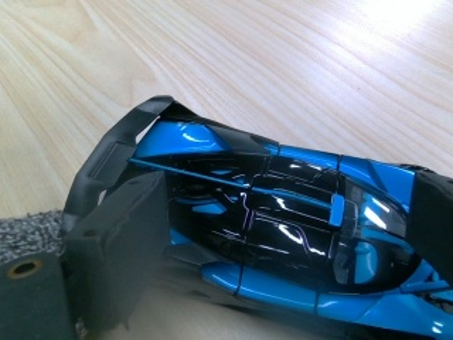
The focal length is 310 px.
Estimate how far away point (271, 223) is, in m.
0.10
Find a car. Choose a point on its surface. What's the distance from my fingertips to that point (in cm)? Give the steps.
Where the fingertips would meet: at (284, 187), depth ≈ 11.2 cm
Car: at (288, 214), depth ≈ 10.4 cm
Forward = object depth − fingertip depth = 10.4 − 11.2 = -0.8 cm
Right of the fingertips ≈ 0.1 cm
Down from the fingertips ≈ 0.9 cm
Total distance = √(forward² + right² + down²) = √((-0.8)² + 0.1² + 0.9²) = 1.2 cm
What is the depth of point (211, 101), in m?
0.17
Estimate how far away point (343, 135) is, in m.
0.16
